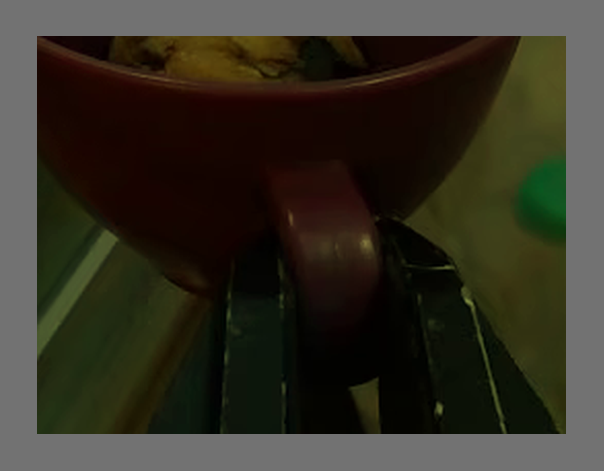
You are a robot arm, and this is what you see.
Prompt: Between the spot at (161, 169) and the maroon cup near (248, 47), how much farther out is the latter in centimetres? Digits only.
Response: 4

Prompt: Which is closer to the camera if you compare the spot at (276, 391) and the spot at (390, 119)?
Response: spot at (276, 391)

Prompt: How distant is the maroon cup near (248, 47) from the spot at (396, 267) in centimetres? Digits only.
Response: 6

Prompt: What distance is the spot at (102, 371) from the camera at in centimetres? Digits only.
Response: 72

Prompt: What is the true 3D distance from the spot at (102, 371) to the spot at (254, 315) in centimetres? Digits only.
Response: 66

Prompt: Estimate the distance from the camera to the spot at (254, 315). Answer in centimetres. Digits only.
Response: 9

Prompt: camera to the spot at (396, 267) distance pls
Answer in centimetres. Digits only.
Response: 9

